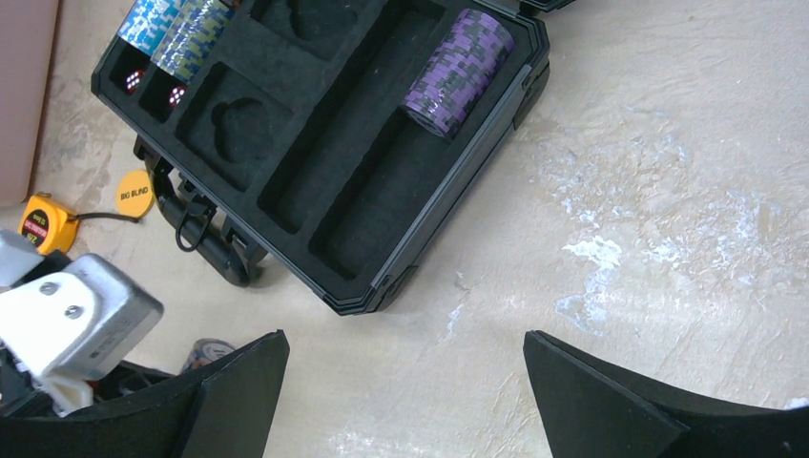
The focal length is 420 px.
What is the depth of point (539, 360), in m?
0.13
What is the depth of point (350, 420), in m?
0.29
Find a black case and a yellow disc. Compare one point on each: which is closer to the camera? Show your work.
Black case: at (287, 138), depth ≈ 28.0 cm
Yellow disc: at (135, 193), depth ≈ 39.1 cm
Comparison: 28.0 < 39.1
Closer: black case
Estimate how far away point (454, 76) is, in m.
0.23
